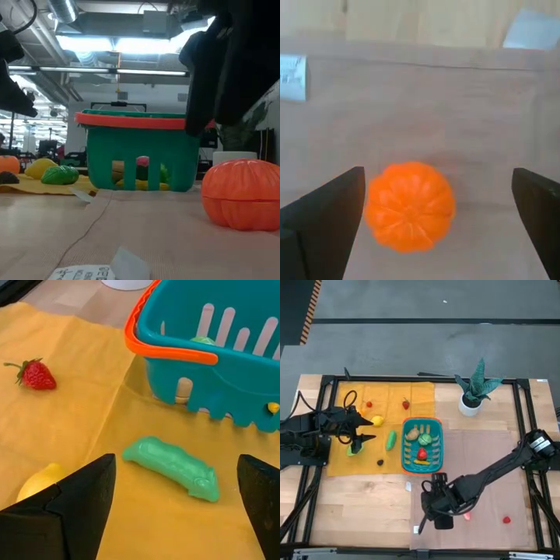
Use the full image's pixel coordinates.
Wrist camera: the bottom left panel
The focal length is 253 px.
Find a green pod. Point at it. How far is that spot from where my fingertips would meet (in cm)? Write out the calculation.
Where the fingertips would meet: at (174, 466), depth ≈ 11.0 cm
Green pod: at (171, 467), depth ≈ 21.2 cm
Forward = object depth − fingertip depth = 21.2 − 11.0 = 10.2 cm
Right of the fingertips ≈ 0.7 cm
Down from the fingertips ≈ 1.8 cm
Distance = √(forward² + right² + down²) = √(10.2² + 0.7² + 1.8²) = 10.4 cm
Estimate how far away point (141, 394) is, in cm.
28.0
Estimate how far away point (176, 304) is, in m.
0.290
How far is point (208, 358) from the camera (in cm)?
18.1
